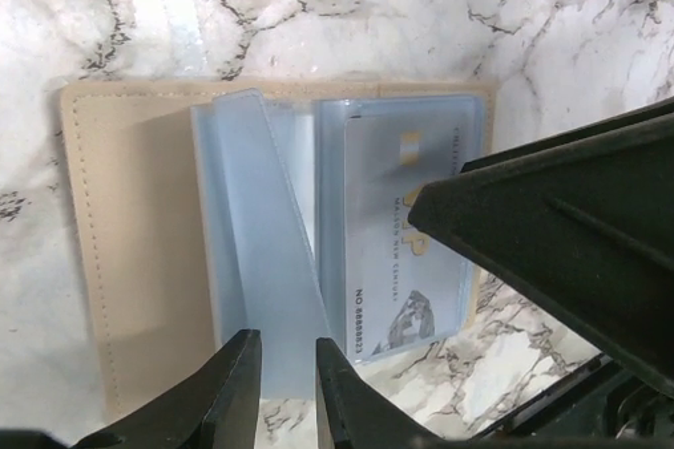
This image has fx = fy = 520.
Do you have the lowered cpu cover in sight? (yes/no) no
Find a beige cover. Give the pixel, then the depth in inches. If something is missing from the image, reply none. x=129, y=226, 5.8 in
In the direction the gripper is pointing, how far off is the silver card in inches? Use a full sentence. If something is missing from the image, reply none. The fingertips would draw level with the silver card after a forward move of 1.9 in.
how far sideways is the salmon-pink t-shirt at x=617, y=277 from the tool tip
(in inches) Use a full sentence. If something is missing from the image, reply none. none
